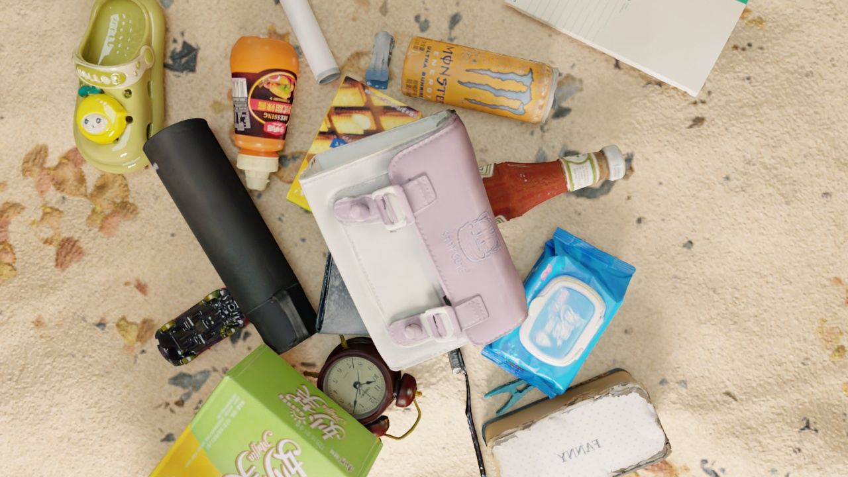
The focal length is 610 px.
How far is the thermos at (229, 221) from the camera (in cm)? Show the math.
Edge pixels: (169, 126), (299, 344)
Actual size across the line of sight ≈ 25.1 cm
Apparent size = √((299 - 169)² + (344 - 126)²) = 254 px
Depth = focal length × actual size / apparent size = 610 × 25.1 / 254 = 60.3 cm
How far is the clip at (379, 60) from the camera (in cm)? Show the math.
Edge pixels: (384, 31), (375, 88)
Actual size across the line of sight ≈ 5.9 cm
Apparent size = √((384 - 375)² + (88 - 31)²) = 58 px
Depth = focal length × actual size / apparent size = 610 × 5.9 / 58 = 62.1 cm
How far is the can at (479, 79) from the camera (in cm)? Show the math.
Edge pixels: (403, 63), (554, 96)
Actual size across the line of sight ≈ 15.1 cm
Apparent size = √((554 - 403)² + (96 - 63)²) = 155 px
Depth = focal length × actual size / apparent size = 610 × 15.1 / 155 = 59.4 cm
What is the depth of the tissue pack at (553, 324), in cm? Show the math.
Edge pixels: (597, 247), (520, 379)
Actual size across the line of sight ≈ 15.1 cm
Apparent size = √((597 - 520)² + (379 - 247)²) = 153 px
Depth = focal length × actual size / apparent size = 610 × 15.1 / 153 = 60.2 cm
